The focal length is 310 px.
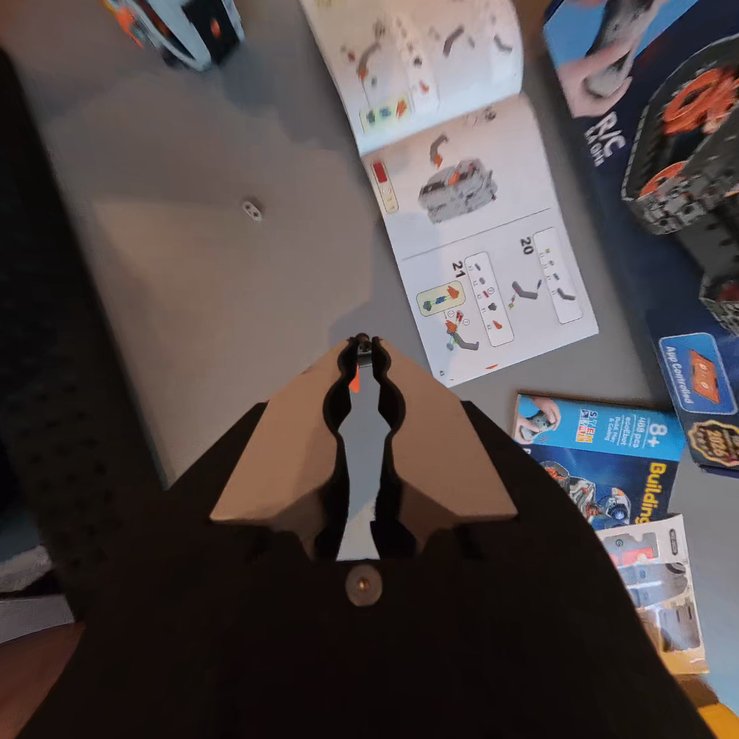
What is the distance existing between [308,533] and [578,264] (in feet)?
0.859

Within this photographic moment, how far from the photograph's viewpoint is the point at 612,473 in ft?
0.783

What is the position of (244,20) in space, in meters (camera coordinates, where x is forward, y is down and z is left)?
(0.229, -0.258, 0.092)

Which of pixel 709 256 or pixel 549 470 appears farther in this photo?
pixel 549 470

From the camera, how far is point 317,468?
74 mm

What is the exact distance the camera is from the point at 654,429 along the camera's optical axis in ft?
0.763

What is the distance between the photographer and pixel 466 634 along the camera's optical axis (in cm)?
4.5

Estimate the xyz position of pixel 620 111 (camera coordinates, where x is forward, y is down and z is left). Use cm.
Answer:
(18.3, -15.3, -14.8)

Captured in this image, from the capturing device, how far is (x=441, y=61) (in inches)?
8.20

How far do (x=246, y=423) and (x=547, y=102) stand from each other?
0.983 feet

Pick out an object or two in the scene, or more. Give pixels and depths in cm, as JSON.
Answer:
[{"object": "dark blue box", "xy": [639, 120], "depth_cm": 17.7}]

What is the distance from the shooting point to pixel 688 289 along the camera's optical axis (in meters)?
0.185

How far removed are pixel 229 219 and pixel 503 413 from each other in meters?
0.260

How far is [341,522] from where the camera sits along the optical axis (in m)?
0.250

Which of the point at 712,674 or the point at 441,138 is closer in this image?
the point at 441,138

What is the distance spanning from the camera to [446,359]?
0.784ft

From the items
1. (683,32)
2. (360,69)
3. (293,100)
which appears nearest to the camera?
(683,32)

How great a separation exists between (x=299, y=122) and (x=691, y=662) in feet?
1.721
